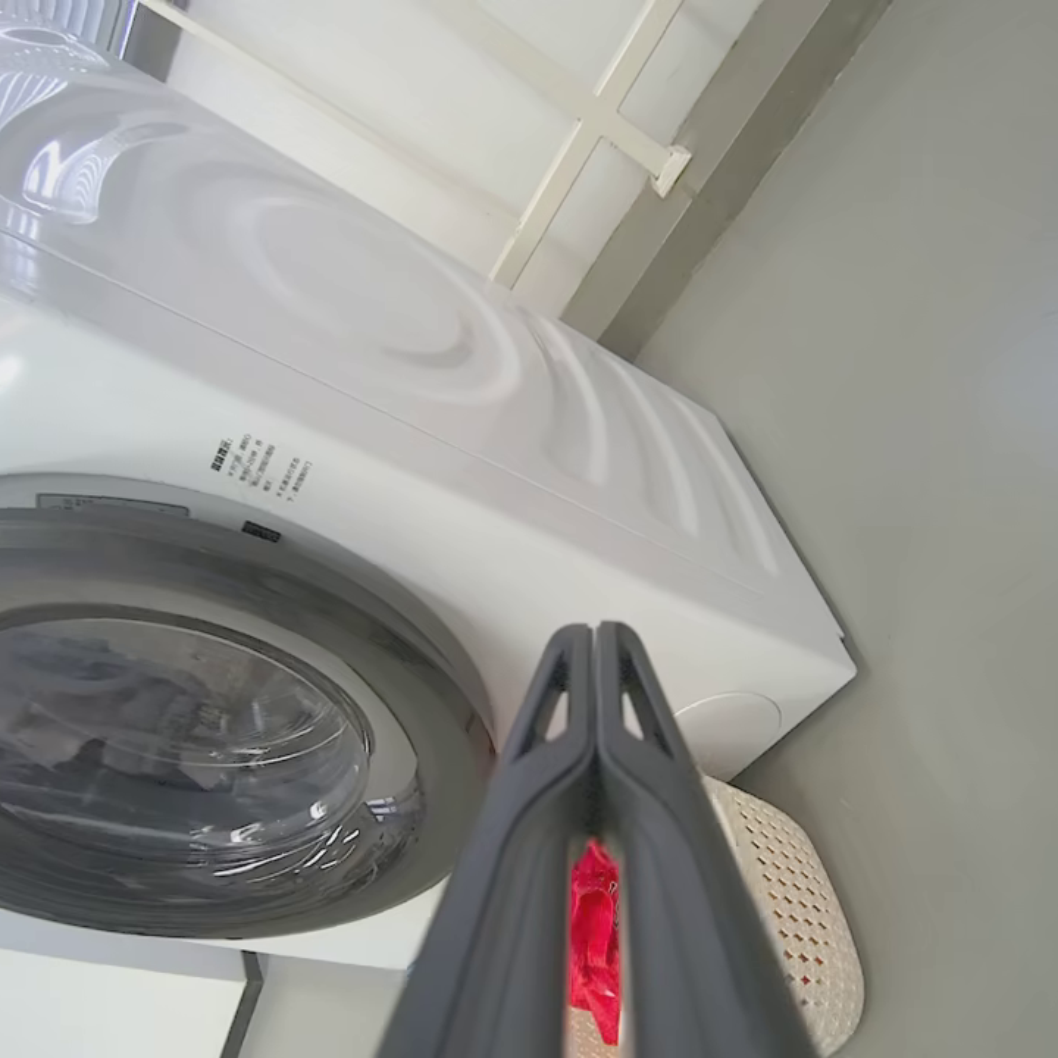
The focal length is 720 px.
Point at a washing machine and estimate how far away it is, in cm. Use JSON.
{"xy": [143, 494], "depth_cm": 42.3}
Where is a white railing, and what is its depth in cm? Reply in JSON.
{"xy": [588, 100], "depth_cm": 117.5}
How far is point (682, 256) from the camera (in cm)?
120.7
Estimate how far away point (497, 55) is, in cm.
112.7
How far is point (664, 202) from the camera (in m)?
1.24
